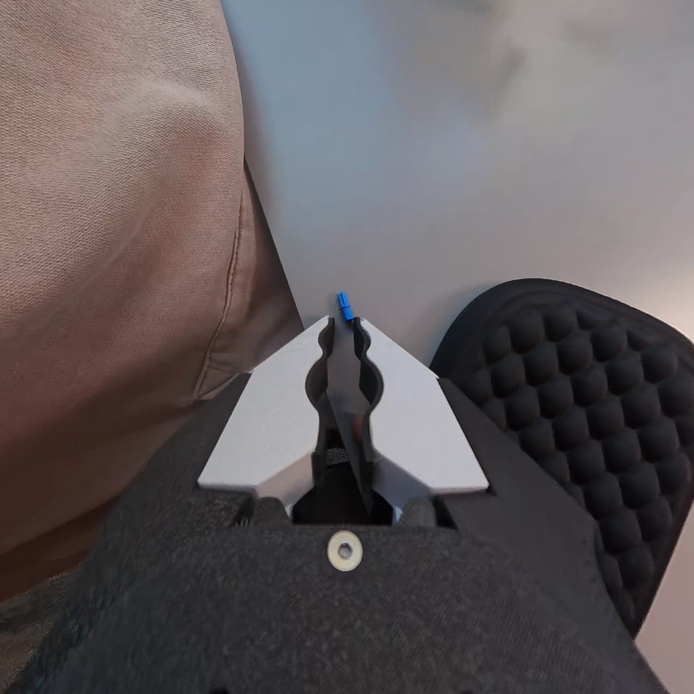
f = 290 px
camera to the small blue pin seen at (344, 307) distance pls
15.2 cm.
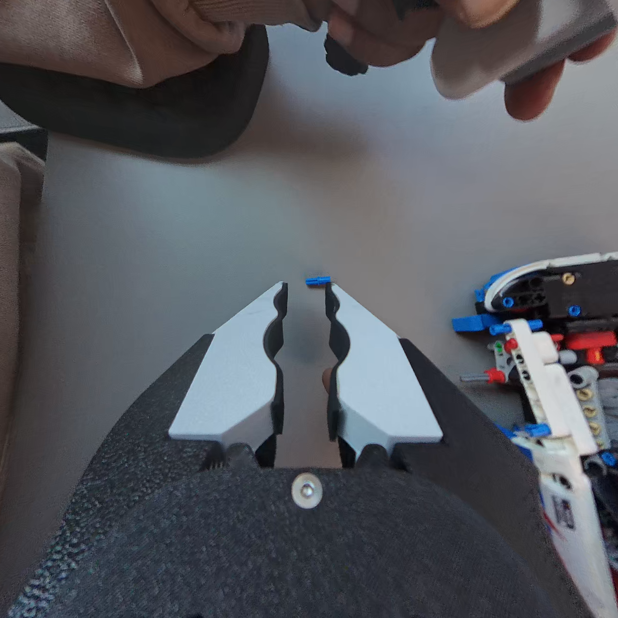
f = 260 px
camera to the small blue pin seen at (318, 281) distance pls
16.5 cm.
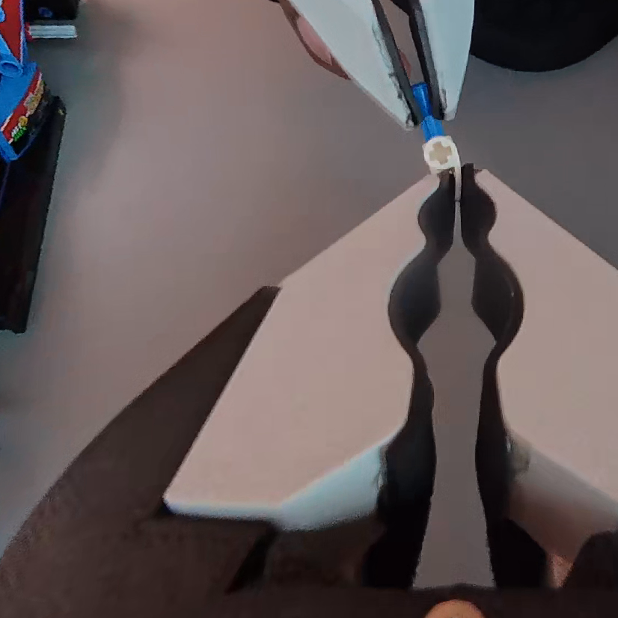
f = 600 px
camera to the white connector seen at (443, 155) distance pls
13.0 cm.
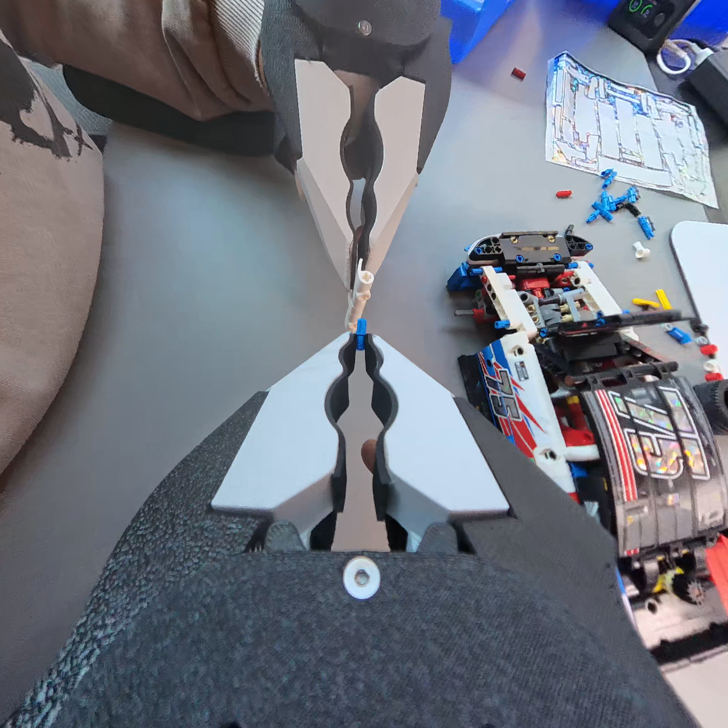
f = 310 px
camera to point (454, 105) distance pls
31.7 cm.
